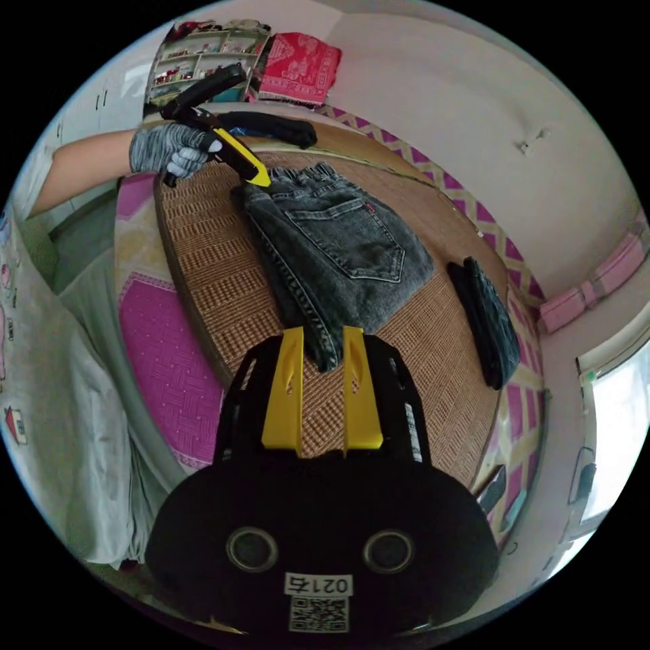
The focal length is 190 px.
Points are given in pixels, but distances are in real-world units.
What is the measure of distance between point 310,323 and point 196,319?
0.490 ft

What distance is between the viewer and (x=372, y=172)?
0.707m

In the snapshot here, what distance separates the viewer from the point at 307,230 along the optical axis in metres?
0.321

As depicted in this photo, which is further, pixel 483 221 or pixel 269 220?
pixel 483 221

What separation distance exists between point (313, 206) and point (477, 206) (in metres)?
2.124

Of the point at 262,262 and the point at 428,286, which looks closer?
the point at 262,262

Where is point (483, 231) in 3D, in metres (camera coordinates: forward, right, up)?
(1.440, 1.622, 1.025)

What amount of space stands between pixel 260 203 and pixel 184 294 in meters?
0.219

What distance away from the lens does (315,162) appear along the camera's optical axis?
525 mm

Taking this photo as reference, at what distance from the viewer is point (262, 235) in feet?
0.944

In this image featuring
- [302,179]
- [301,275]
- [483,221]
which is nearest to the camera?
[301,275]

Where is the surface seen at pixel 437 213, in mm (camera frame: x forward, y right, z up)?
(853, 620, 650)

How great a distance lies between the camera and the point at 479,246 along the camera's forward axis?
1045mm

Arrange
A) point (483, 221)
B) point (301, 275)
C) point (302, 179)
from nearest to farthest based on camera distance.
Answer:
1. point (301, 275)
2. point (302, 179)
3. point (483, 221)

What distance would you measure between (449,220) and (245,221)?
121.5 centimetres

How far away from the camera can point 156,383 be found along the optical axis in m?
0.161

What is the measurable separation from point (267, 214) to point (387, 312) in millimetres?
277

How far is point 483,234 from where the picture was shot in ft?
4.749

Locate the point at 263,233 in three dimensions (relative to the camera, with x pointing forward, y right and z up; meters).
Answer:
(0.287, -0.106, 0.161)

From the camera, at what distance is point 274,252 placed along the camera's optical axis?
10.75 inches

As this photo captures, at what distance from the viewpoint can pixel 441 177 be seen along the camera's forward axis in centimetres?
145.4

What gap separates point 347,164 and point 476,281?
68.1cm

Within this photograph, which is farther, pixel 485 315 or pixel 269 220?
pixel 485 315
